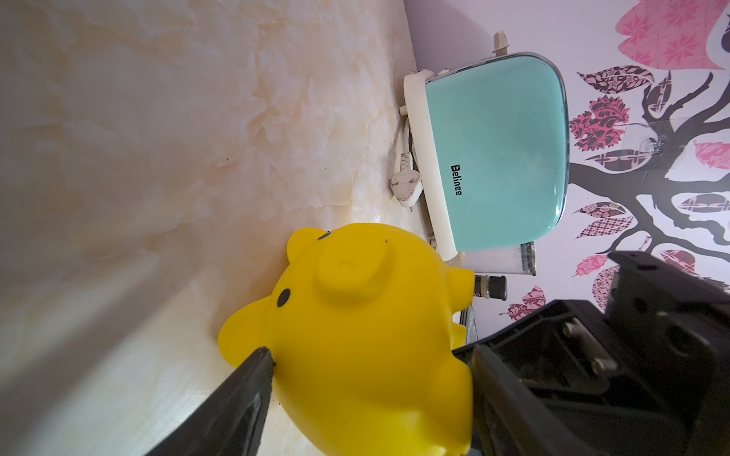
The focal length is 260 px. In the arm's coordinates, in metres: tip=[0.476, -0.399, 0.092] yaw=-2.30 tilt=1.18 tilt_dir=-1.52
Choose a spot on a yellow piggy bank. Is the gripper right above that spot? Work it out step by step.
Yellow piggy bank: pixel (353, 325)
Going straight down, the gripper lands at: (367, 362)
Offset right in the image ≈ -0.008 m
Offset up in the image ≈ 0.013 m
Image right, in the arm's axes = (cos(yaw), sin(yaw)) = (cos(-2.30), sin(-2.30)) = (-0.666, -0.746)
Image up, in the arm's axes = (-sin(yaw), cos(yaw)) = (0.746, -0.666)
Move = offset right × image right + offset up × image up = -0.008 × (-0.666, -0.746) + 0.013 × (0.746, -0.666) = (0.015, -0.003) m
Target = tip + move = (0.476, -0.399) + (0.015, -0.003) = (0.491, -0.402) m
Distance to move = √(0.015² + (-0.003)²) = 0.015 m
Lined up (within 0.02 m)? 0.015 < 0.02, so yes
